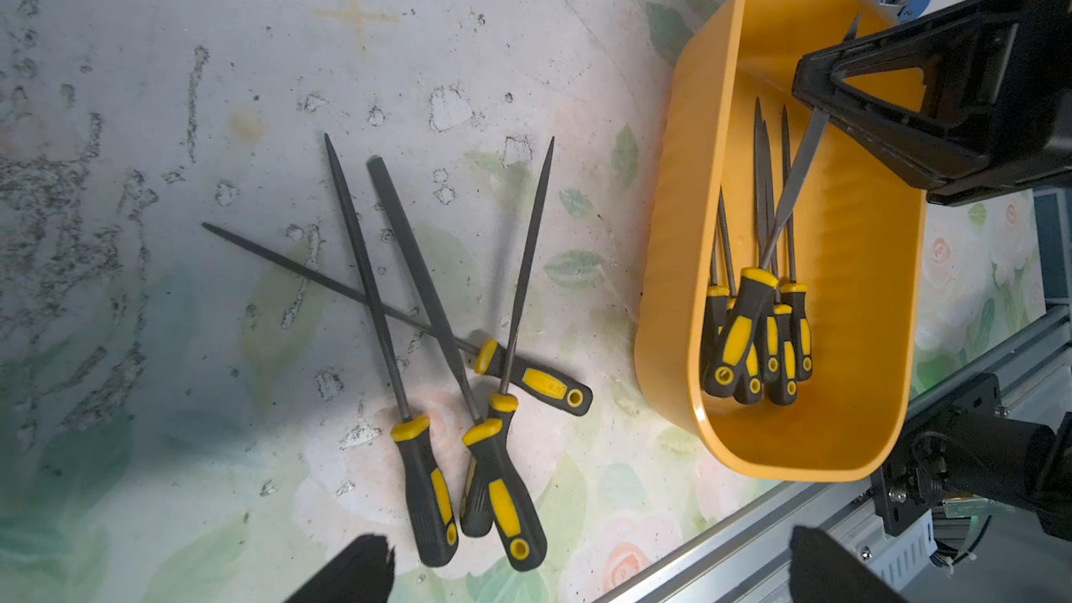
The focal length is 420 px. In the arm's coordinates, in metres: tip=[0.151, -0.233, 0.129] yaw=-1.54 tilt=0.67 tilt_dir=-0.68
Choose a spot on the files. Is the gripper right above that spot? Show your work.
Files: at (362, 260)
Going straight down, the gripper lands at: (485, 420)
Offset right in the picture ≈ -0.047 m
Offset up in the picture ≈ 0.064 m
Picture right, in the arm's axes = (cos(yaw), sin(yaw)) = (cos(-1.54), sin(-1.54)) = (0.031, -1.000)
Picture up, in the arm's axes = (-sin(yaw), cos(yaw)) = (1.000, 0.031)
Move = offset right · picture right + offset up · picture up = -0.047 · (0.031, -1.000) + 0.064 · (1.000, 0.031) = (0.063, 0.049) m
Target = tip + move = (0.151, -0.233) + (0.063, 0.049) = (0.214, -0.184) m
Distance to move = √(0.063² + 0.049²) = 0.080 m
Lined up (within 0.02 m)? 0.080 ≥ 0.02, so no
